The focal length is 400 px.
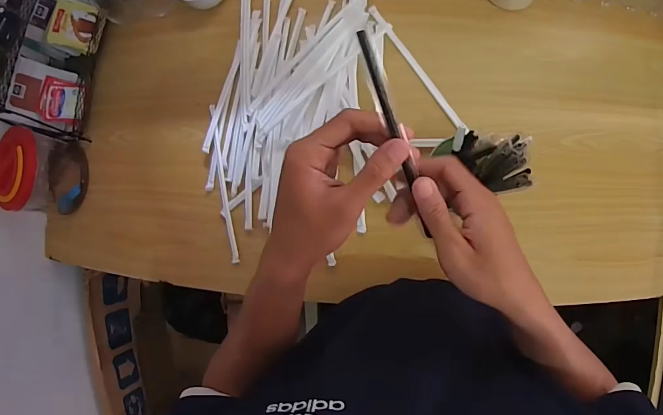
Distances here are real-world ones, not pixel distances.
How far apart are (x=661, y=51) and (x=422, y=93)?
44.6 centimetres

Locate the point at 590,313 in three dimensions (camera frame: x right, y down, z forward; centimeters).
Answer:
(84.6, 37.6, 111.1)

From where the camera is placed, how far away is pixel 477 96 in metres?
0.547

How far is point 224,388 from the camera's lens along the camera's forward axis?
36.4 centimetres

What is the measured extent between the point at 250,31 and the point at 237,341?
0.483 m

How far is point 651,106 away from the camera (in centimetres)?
48.4

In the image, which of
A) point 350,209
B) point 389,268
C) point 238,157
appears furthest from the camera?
point 238,157

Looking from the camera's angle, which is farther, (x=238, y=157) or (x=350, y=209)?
(x=238, y=157)

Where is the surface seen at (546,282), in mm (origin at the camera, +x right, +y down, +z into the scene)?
(303, 112, 510)

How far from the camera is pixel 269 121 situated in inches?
23.03

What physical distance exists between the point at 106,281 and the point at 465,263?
83.9cm

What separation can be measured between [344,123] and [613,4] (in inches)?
23.47

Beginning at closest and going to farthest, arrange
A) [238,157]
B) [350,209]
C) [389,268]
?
[350,209] < [389,268] < [238,157]

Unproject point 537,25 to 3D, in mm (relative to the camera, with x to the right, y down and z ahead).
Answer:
(320, -293, 535)

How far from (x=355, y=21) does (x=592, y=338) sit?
125.5 centimetres

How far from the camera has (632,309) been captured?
3.584 feet

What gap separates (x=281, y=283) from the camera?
0.325 metres

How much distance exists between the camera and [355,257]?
1.810 ft

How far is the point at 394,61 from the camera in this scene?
569 millimetres

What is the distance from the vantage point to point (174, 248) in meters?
0.646

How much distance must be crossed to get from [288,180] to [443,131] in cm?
33.5
